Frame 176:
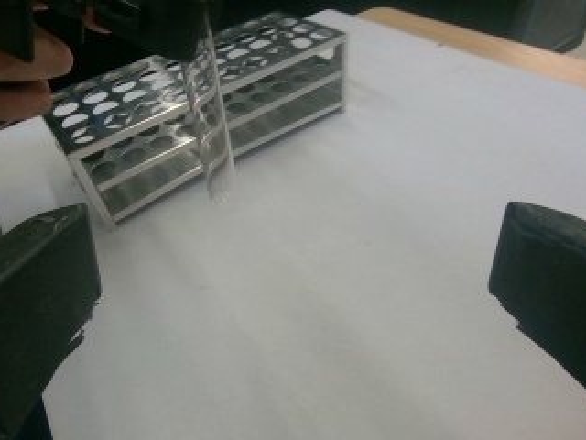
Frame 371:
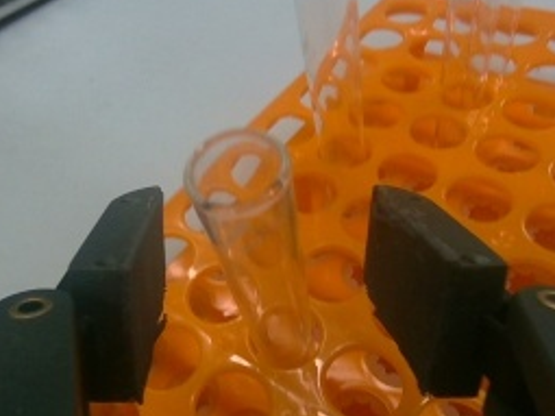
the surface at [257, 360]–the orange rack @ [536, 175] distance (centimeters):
9.9
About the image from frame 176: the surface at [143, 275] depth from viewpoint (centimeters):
26.2
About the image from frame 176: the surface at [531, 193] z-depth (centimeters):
29.2
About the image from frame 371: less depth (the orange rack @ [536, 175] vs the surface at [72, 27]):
orange rack @ [536, 175]
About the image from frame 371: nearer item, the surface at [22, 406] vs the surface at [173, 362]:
surface at [22, 406]
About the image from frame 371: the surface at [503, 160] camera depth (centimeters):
15.7
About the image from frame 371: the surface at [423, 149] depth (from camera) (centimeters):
15.9
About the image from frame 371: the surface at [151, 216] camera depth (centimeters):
8.8
